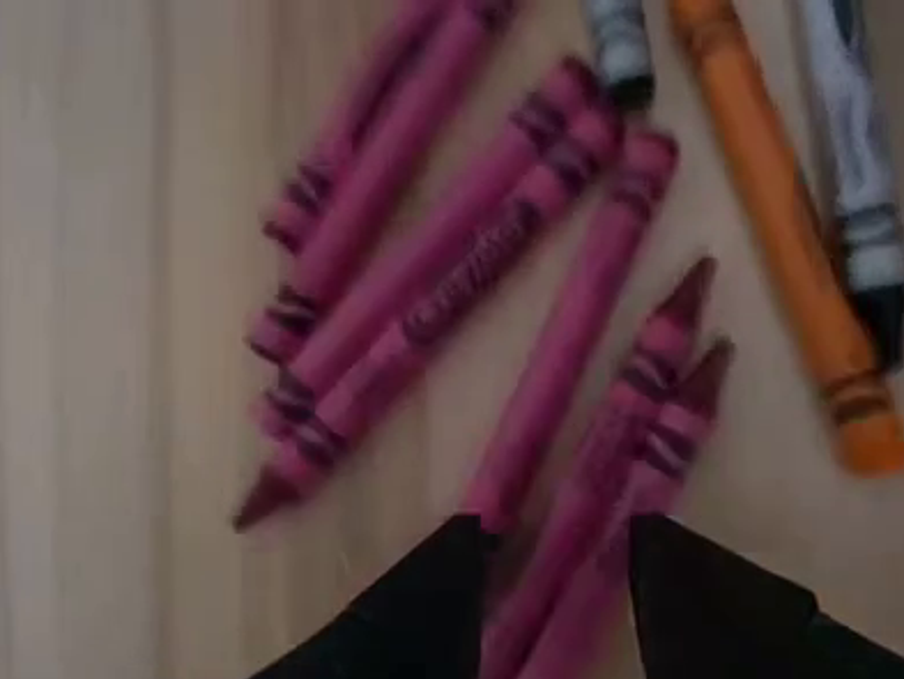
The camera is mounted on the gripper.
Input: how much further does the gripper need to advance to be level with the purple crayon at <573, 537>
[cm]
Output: 0.5 centimeters
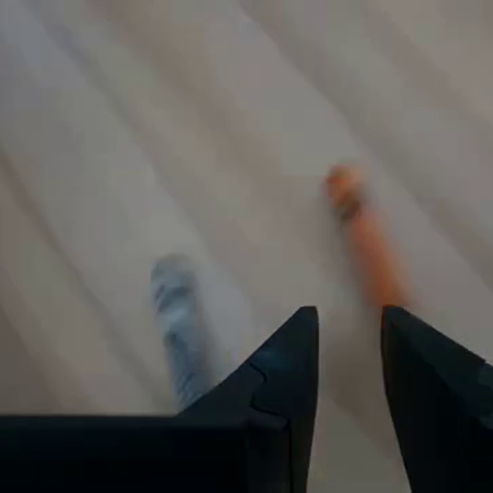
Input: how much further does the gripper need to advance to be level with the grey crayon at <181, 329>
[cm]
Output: 1.6 centimeters
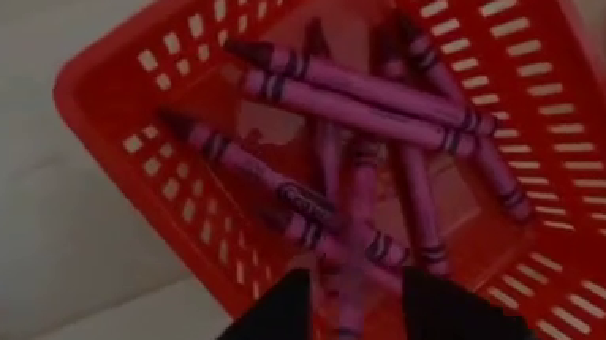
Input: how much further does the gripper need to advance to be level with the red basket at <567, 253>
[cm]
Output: 7.2 centimeters
